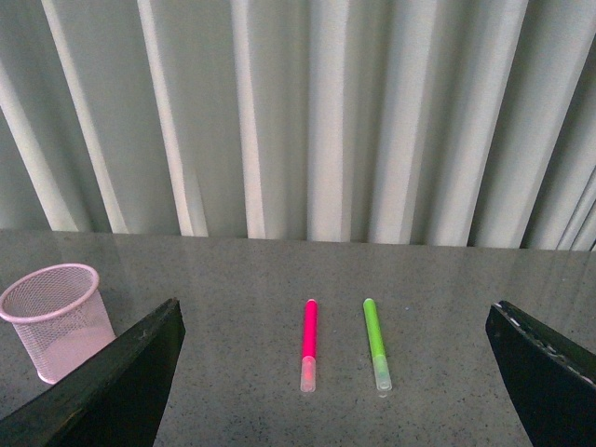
Would you say the spot at pixel (147, 267) or the spot at pixel (361, 322) is farther from the camera? Return JSON.
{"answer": "spot at pixel (147, 267)"}
Would you say the spot at pixel (48, 293) or the spot at pixel (300, 279) is farther from the camera? Return JSON.
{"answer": "spot at pixel (300, 279)"}
For this image, determine the depth of the spot at pixel (555, 167). (Unit: inches) Return JSON.
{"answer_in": 22.8}
distance camera the spot at pixel (545, 91)
(Unit: inches) Return JSON.
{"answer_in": 20.0}
Depth reading at the spot at pixel (352, 273), in inches? Return JSON.
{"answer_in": 22.7}
Find the real distance, not the image one, between the spot at pixel (147, 267) and the spot at pixel (555, 167). (Unit: inches) Return JSON.
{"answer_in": 26.2}
